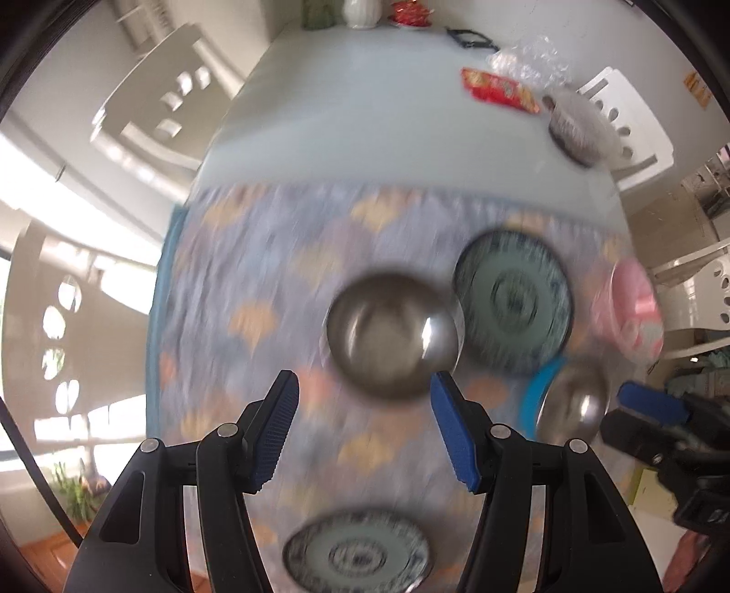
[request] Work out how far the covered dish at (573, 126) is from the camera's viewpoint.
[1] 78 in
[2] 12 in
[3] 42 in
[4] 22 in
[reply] [2] 12 in
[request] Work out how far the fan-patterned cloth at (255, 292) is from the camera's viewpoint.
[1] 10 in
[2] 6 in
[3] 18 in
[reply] [1] 10 in
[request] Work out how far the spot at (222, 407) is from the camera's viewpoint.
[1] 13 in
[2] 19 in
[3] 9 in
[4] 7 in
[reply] [3] 9 in
